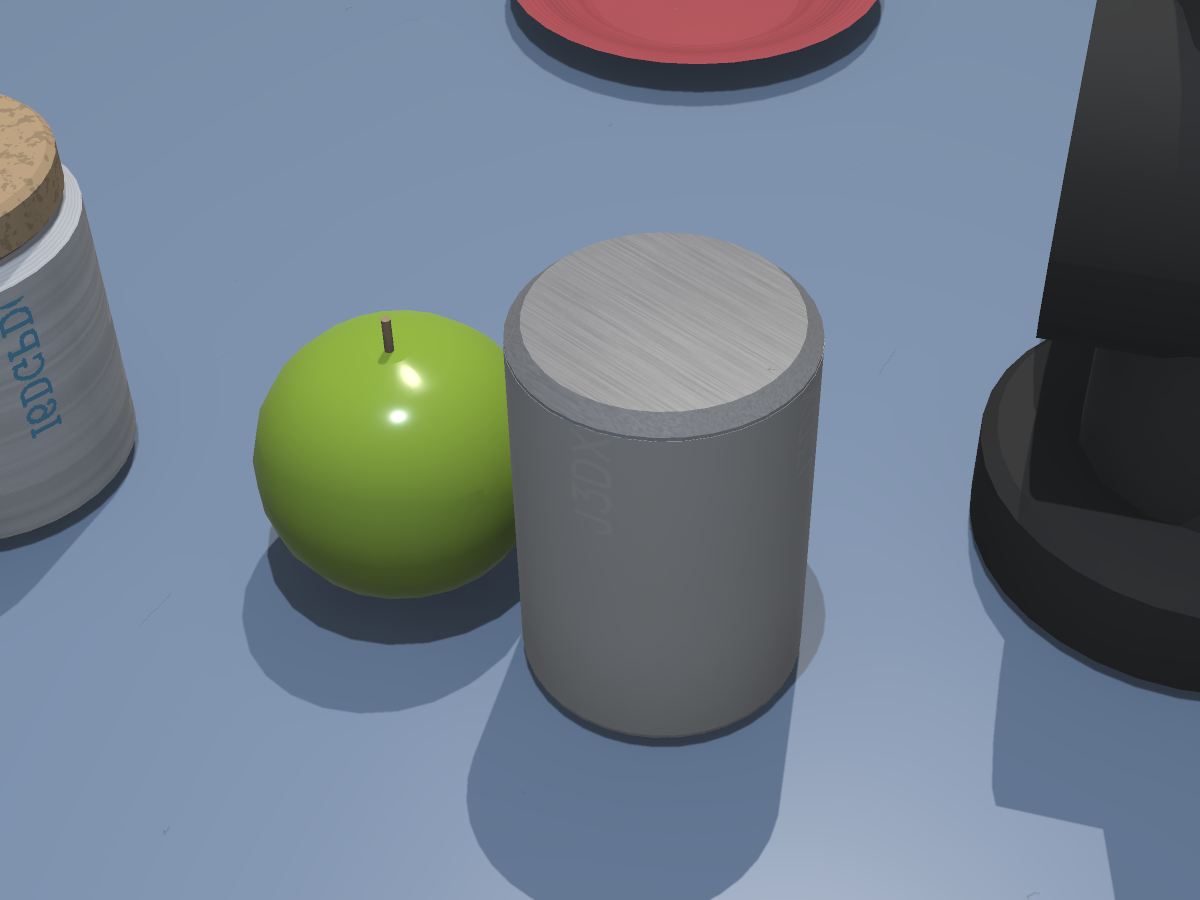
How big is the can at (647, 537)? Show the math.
Physical size ≈ 12.6 cm
Edge pixels: (632, 734), (672, 233)
Size in the image = √((672 - 632)² + (734 - 233)²) = 503 px
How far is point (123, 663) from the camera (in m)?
0.503
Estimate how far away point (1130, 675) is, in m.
0.488
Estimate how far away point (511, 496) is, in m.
0.486
